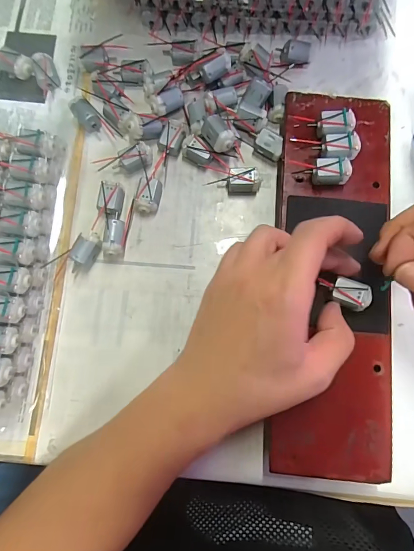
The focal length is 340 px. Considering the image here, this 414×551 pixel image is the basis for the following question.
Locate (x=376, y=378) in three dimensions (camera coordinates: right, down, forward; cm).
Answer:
(12.0, 7.3, 23.9)

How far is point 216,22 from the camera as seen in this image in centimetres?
30.8

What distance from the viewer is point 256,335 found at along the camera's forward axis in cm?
18.4

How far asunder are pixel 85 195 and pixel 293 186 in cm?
17.4

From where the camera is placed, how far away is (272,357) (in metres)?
0.184

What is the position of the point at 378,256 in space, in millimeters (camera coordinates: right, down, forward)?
(112, -13, 220)

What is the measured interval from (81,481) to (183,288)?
14.7cm

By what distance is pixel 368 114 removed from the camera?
0.904 ft

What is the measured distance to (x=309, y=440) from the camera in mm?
234

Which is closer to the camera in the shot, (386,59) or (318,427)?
(318,427)

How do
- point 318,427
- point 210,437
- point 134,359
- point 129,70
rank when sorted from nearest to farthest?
point 210,437 < point 318,427 < point 134,359 < point 129,70

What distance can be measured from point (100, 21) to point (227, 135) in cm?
18.8

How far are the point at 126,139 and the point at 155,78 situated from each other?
0.058m

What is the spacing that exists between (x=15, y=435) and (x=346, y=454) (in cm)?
24.5

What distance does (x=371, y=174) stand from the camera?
0.268 meters

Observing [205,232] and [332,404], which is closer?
[332,404]

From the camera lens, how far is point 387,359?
0.793 ft

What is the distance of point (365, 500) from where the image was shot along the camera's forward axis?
0.250m

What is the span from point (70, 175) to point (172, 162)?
0.089 m

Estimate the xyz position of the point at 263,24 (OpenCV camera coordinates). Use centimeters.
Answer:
(5.1, -23.0, 30.7)

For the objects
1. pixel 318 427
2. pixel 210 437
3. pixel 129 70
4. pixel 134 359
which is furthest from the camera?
pixel 129 70

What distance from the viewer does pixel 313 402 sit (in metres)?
0.240
